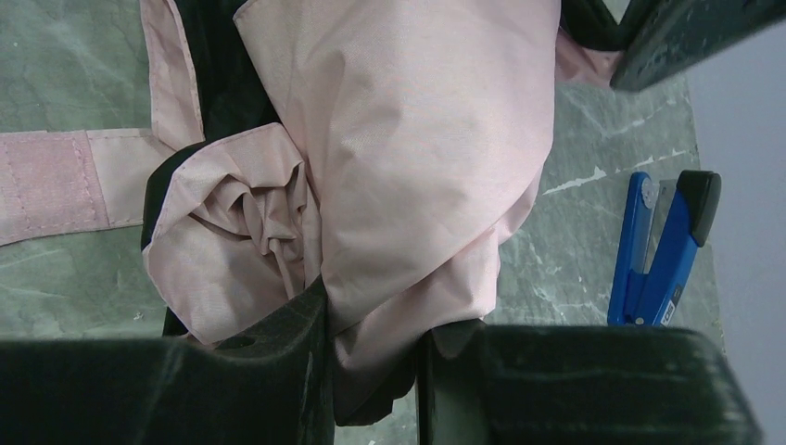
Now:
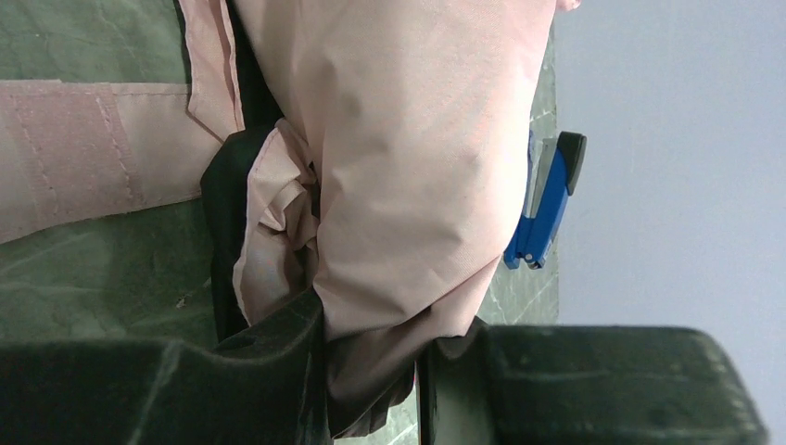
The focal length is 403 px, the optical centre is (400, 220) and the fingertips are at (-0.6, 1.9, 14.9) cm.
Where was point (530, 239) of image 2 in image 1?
[642, 299]
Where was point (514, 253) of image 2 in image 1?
[621, 315]
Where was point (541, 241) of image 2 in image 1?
[657, 302]
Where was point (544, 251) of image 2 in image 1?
[661, 315]
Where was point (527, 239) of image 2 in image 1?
[639, 299]
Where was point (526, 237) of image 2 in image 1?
[637, 297]
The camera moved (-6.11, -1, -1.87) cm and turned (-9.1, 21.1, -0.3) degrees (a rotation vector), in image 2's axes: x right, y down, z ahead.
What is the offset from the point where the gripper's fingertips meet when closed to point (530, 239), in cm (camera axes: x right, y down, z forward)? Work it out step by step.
In image 1: (642, 299)
Lens distortion: small
With the camera's turn undone = (642, 299) rotated by (9.1, -21.1, 0.3) degrees = (468, 228)
Shift in x = 468 − 530 = -62 px
Pixels from centre = 468 − 400 = 68 px
Depth = (focal length × move right − pixels from centre × move ahead) / shift = (403 × (-6.11) − 68 × (-1.87)) / (-62) = (-2462.33 − (-127.16)) / (-62) = -2335.17 / (-62) = 37.7 cm
Right of the camera = (x − centre x) × depth / focal length = (530 − 400) × 37.7 / 403 = 12.2 cm
Down from the camera = (y − centre y) × depth / focal length = (239 − 220) × 37.7 / 403 = 1.8 cm
From the fingertips = (right, down, depth) − fingertips = (12.2, 1.8, 37.7) − (-0.6, 1.9, 14.9) = (12.8, -0.1, 22.8) cm
Between the fingers? no
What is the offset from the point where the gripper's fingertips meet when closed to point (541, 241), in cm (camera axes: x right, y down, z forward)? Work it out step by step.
In image 1: (657, 302)
Lens distortion: small
With the camera's turn undone = (657, 302) rotated by (9.1, -21.1, 0.3) degrees = (479, 230)
Shift in x = 479 − 541 = -62 px
Pixels from centre = 479 − 400 = 79 px
Depth = (focal length × move right − pixels from centre × move ahead) / shift = (403 × (-6.11) − 79 × (-1.87)) / (-62) = (-2462.33 − (-147.73)) / (-62) = -2314.6 / (-62) = 37.3 cm
Right of the camera = (x − centre x) × depth / focal length = (541 − 400) × 37.3 / 403 = 13.1 cm
Down from the camera = (y − centre y) × depth / focal length = (241 − 220) × 37.3 / 403 = 1.9 cm
From the fingertips = (right, down, depth) − fingertips = (13.1, 1.9, 37.3) − (-0.6, 1.9, 14.9) = (13.7, 0.0, 22.4) cm
Between the fingers? no
